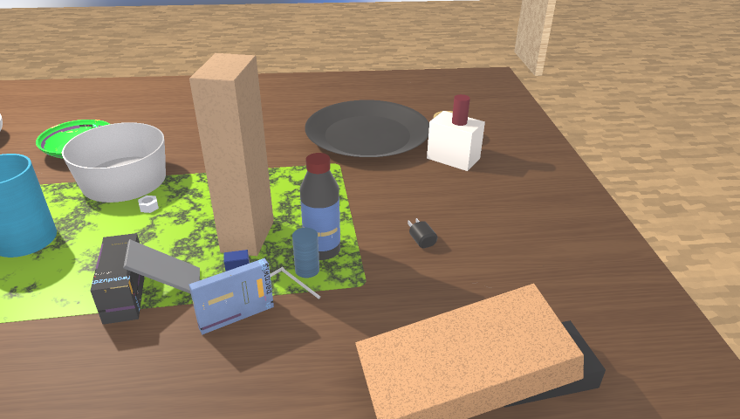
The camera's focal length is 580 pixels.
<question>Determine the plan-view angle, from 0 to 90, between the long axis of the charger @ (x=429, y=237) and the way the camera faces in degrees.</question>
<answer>23°</answer>
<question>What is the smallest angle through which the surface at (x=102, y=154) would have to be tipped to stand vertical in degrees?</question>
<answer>9°</answer>
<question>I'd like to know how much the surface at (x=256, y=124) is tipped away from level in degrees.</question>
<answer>90°</answer>
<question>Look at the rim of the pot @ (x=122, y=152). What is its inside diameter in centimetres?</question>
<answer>14.5 cm</answer>
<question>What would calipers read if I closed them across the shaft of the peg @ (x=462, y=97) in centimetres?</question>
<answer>2.6 cm</answer>
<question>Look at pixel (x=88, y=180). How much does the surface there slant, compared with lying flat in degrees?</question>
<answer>81°</answer>
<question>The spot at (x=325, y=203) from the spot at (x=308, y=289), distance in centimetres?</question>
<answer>10.9 cm</answer>
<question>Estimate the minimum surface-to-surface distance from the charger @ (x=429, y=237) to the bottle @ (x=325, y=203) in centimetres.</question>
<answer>9.9 cm</answer>
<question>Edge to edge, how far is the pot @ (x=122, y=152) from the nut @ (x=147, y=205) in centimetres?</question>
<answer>2.1 cm</answer>
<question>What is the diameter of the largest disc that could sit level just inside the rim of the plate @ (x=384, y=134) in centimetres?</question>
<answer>22.5 cm</answer>
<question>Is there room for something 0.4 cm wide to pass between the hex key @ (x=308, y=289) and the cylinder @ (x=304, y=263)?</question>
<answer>yes</answer>
